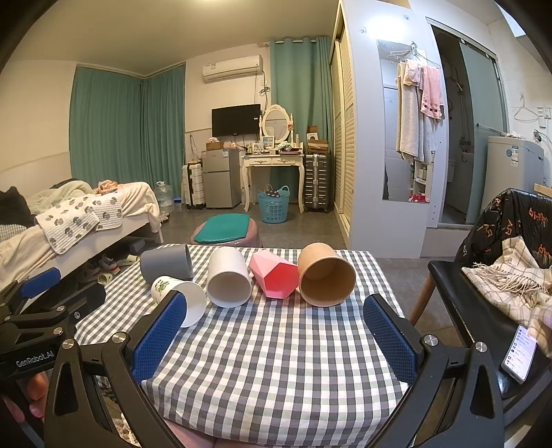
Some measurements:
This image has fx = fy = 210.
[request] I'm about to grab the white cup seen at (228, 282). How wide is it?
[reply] approx. 6.5 cm
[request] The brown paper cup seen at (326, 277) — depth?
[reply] approx. 36.9 cm
